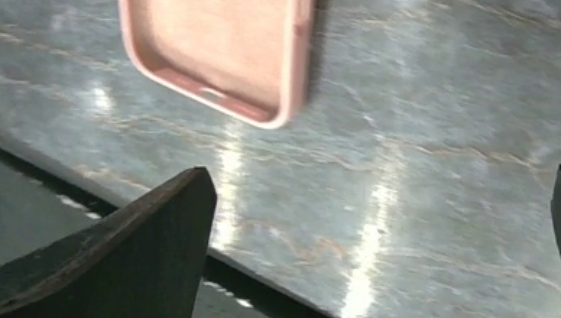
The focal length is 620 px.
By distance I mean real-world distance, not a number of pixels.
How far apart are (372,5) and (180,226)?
0.321ft

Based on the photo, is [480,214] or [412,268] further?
[412,268]

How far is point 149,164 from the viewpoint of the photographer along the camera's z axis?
301mm

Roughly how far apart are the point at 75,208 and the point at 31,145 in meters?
0.040

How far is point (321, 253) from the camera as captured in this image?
265 millimetres

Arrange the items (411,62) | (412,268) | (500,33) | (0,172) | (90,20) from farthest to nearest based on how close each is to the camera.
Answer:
1. (0,172)
2. (90,20)
3. (412,268)
4. (411,62)
5. (500,33)

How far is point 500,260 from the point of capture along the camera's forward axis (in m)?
0.213

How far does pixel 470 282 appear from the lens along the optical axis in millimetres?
226

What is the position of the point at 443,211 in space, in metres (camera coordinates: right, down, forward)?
(0.058, 0.019, 0.216)

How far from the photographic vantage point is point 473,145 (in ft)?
0.641

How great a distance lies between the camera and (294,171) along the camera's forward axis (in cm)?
24.9

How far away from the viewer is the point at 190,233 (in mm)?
137

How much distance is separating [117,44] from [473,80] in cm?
15.4

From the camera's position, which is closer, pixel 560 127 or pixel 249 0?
pixel 560 127

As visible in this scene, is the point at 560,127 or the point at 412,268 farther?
the point at 412,268

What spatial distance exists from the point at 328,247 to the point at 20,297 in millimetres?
185

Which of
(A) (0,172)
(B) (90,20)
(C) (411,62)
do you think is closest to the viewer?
(C) (411,62)

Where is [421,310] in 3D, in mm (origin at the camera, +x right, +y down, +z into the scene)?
(57, 60, 249)

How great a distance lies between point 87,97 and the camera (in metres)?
0.301

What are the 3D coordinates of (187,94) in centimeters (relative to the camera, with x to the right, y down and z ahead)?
(-3.4, -2.5, 24.3)

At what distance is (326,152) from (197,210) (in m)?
0.098

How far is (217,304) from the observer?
32.7cm

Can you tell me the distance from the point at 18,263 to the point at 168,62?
6.45 inches
